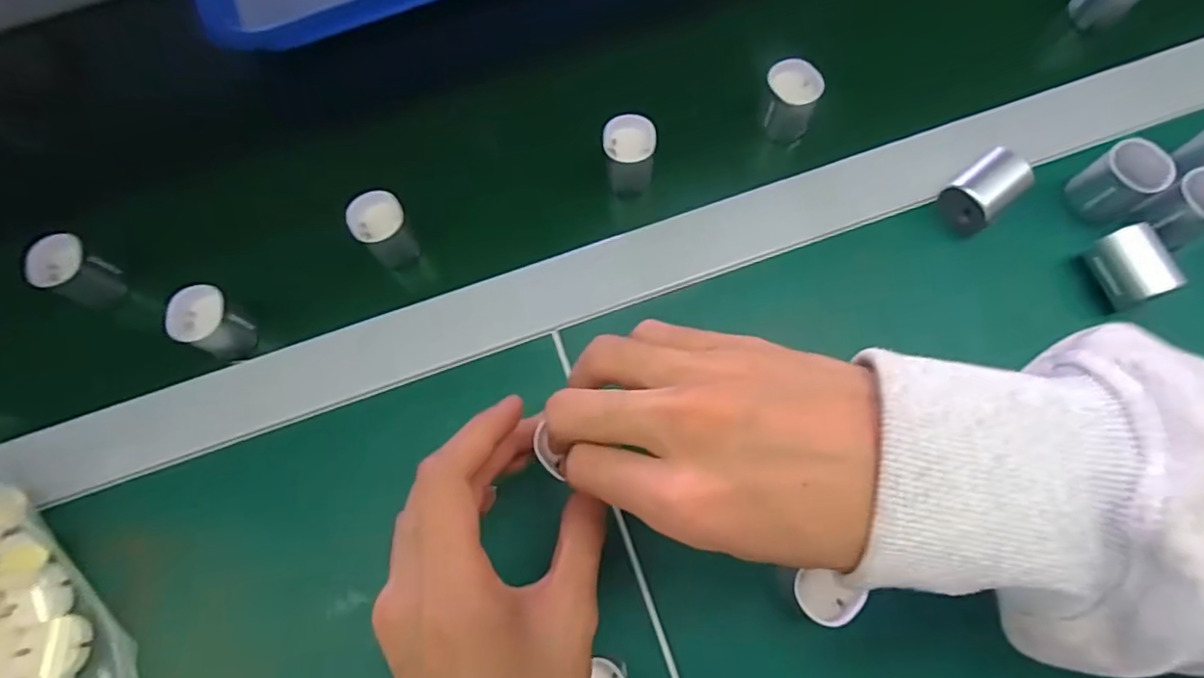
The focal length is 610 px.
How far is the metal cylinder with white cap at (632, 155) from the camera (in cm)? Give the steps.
Opposite edges: (629, 113), (629, 196)
True span ≈ 4.9 cm
Span in pixels = 196 - 113 = 83 px
Depth = focal length · true span / span in pixels = 610 · 4.9 / 83 = 36.0 cm
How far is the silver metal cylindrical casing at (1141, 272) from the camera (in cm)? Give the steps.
Opposite edges: (1115, 230), (1155, 297)
True span ≈ 4.0 cm
Span in pixels = √((1155 - 1115)² + (297 - 230)²) = 78 px
Depth = focal length · true span / span in pixels = 610 · 4.0 / 78 = 31.3 cm
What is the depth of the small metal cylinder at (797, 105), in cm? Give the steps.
Opposite edges: (792, 57), (792, 142)
True span ≈ 5.0 cm
Span in pixels = 142 - 57 = 85 px
Depth = focal length · true span / span in pixels = 610 · 5.0 / 85 = 35.9 cm
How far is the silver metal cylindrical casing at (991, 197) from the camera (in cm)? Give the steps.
Opposite edges: (946, 226), (1022, 157)
True span ≈ 5.5 cm
Span in pixels = √((1022 - 946)² + (226 - 157)²) = 103 px
Depth = focal length · true span / span in pixels = 610 · 5.5 / 103 = 32.6 cm
